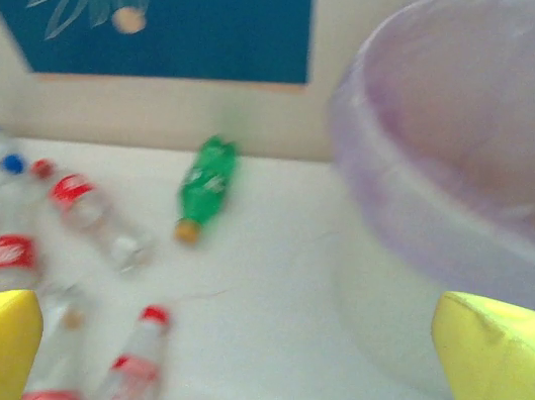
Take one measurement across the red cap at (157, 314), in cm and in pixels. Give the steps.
Real size ≈ 3.0 cm
Edge pixels: (143, 310), (169, 318)
Size in the image = √((169 − 143)² + (318 − 310)²) = 27 px
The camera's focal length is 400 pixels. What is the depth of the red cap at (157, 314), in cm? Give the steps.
Distance from the camera = focal length × real size ÷ size in the image = 400 × 3.0 ÷ 27 = 44.4 cm
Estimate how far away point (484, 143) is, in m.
0.411
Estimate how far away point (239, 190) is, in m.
0.579
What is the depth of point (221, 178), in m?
0.535
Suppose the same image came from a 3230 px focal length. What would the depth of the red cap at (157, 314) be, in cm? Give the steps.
Distance from the camera = focal length × real size ÷ size in the image = 3230 × 3.0 ÷ 27 = 358.9 cm
